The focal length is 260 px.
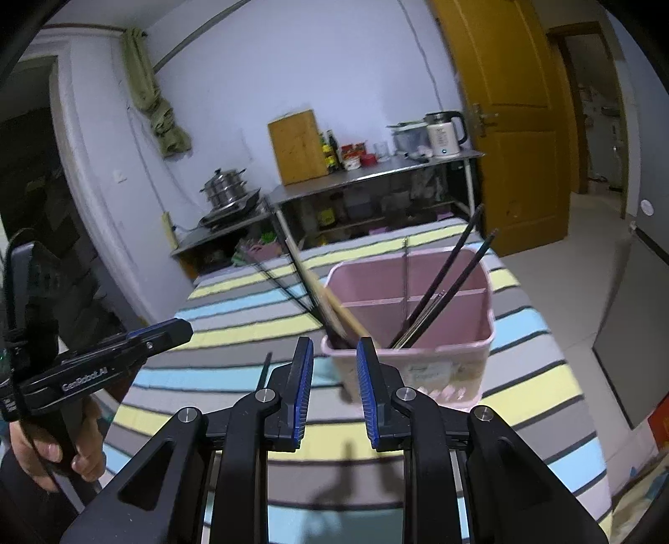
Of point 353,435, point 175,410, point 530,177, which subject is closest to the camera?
point 353,435

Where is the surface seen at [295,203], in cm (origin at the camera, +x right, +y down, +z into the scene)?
(-22.4, -46.5, 150.3)

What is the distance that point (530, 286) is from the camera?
1166mm

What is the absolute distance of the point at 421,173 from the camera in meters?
1.392

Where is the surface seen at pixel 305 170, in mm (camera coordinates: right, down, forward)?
(-169, -684, 1503)

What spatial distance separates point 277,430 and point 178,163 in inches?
79.34

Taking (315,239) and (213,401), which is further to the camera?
(315,239)

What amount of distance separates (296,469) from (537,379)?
285 mm

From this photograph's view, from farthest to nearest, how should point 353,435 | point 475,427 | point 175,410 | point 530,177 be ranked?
1. point 530,177
2. point 175,410
3. point 353,435
4. point 475,427

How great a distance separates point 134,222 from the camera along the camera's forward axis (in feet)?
3.591

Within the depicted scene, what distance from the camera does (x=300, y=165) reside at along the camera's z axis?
149.2 cm

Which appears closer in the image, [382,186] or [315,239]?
[382,186]

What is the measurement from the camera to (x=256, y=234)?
4.532ft

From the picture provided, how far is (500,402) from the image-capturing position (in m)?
0.209

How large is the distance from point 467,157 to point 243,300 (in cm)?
116.3

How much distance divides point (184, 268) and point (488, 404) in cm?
167.5

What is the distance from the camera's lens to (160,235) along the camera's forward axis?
1279 millimetres

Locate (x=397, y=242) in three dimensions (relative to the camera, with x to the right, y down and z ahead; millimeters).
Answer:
(147, -85, 565)

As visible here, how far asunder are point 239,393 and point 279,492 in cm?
16.9

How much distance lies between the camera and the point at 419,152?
4.119ft

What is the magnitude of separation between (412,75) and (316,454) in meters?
1.827

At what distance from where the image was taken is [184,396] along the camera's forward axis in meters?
0.354

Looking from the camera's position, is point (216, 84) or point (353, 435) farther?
point (216, 84)
